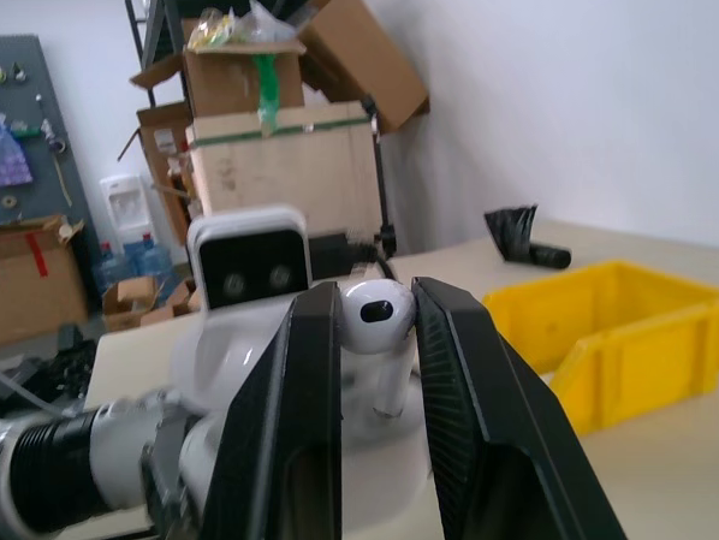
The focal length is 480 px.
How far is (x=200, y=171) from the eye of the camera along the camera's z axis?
3.259 ft

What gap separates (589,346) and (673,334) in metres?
0.077

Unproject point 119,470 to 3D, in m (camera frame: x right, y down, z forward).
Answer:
(-0.114, 0.095, 0.220)

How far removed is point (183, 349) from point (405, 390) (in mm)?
107

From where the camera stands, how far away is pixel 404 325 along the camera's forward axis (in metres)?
0.093

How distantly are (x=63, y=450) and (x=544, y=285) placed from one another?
0.376m

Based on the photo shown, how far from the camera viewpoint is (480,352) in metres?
0.069

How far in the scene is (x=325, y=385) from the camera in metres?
0.064

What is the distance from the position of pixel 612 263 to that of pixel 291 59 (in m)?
0.815

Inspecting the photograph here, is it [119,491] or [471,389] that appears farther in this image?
[119,491]

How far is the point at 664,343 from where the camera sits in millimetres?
331

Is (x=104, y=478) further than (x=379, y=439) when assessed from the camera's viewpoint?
Yes

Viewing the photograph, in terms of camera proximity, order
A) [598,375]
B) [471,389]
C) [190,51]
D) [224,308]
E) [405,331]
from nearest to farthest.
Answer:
[471,389] < [405,331] < [224,308] < [598,375] < [190,51]

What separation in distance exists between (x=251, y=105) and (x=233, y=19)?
6.54 inches

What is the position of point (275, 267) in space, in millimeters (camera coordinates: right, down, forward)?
(-34, -1, 189)

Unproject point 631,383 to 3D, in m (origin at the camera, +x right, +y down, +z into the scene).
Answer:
(0.191, 0.079, 0.332)

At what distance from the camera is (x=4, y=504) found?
0.706 feet

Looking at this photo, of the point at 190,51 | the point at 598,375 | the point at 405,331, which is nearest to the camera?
the point at 405,331

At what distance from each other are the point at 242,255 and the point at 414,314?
0.352 ft

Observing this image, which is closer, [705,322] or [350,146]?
[705,322]

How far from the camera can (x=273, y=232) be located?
18.6cm

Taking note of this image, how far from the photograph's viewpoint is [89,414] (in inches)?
9.56

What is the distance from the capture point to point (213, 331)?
0.591ft
